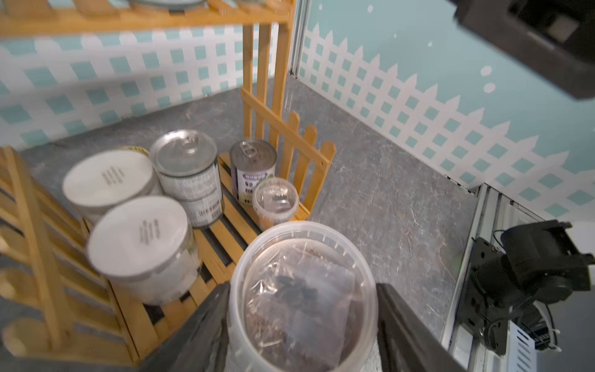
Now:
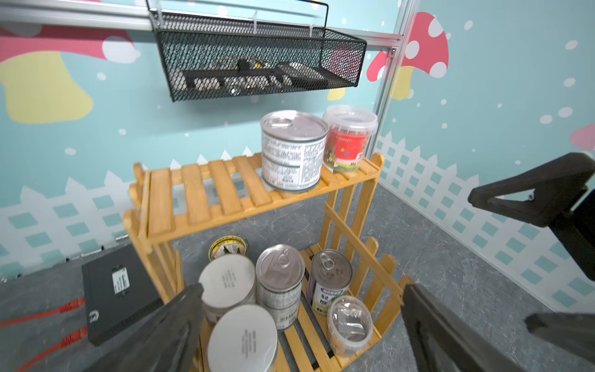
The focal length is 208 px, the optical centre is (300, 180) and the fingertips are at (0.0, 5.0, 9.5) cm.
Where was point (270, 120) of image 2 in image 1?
out of view
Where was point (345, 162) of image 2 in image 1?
out of view
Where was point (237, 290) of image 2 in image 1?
[127, 185]
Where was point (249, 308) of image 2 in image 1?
[147, 200]
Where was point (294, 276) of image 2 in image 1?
[204, 158]
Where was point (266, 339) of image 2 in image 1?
[172, 224]
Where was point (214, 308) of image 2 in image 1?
[93, 207]
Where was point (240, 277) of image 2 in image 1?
[130, 172]
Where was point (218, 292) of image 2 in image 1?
[97, 190]
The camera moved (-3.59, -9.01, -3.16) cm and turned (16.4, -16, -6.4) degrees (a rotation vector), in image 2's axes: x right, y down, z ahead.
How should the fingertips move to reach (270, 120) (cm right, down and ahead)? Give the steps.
Match in image 1: out of view, so can't triangulate
Estimated depth: about 23.2 cm
Right of the camera: about -3.3 cm
Down from the camera: about -6.3 cm
Offset = (right, down, depth) - fingertips = (-3.3, -6.3, 23.2) - (0.0, 5.0, 9.5) = (-3.3, -11.3, 13.7) cm
Between the fingers? no
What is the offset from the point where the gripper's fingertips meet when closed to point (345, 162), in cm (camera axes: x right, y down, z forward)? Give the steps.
Match in image 1: out of view, so can't triangulate
Estimated depth: about 27.0 cm
Right of the camera = (x - centre x) * depth / focal length = (345 - 300) * 27.0 / 208 = 5.8 cm
Down from the camera = (y - centre y) * depth / focal length = (162 - 180) * 27.0 / 208 = -2.3 cm
Offset = (right, down, depth) - fingertips = (5.8, -2.3, 27.0) - (0.0, 5.0, 9.5) = (5.8, -7.3, 17.5) cm
Between the fingers? no
